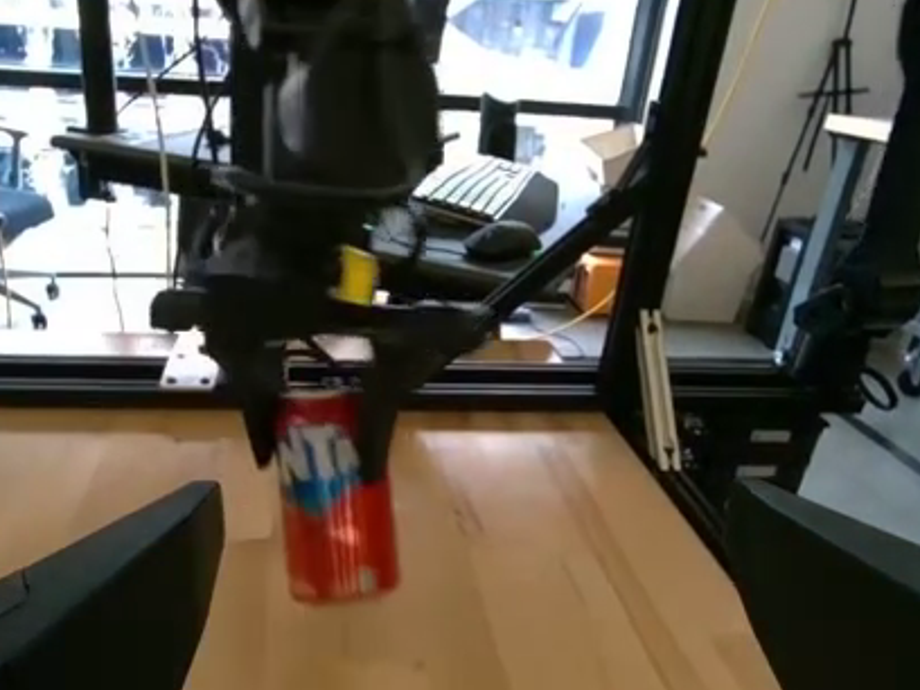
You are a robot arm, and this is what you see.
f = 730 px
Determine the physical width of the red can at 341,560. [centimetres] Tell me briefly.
Width-wise, the red can at 341,560 comes in at 5.7 centimetres.

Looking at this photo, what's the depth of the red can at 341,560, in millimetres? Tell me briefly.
The red can at 341,560 sits 391 millimetres from the camera.

